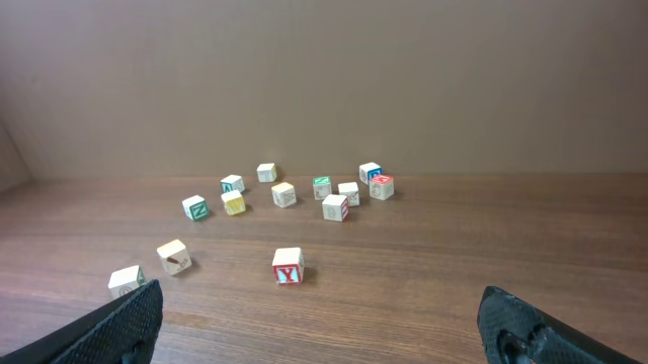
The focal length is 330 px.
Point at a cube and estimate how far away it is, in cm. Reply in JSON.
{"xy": [289, 258], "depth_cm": 38.1}
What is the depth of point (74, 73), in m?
0.71
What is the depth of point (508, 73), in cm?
50.7
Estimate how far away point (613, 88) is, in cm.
48.2
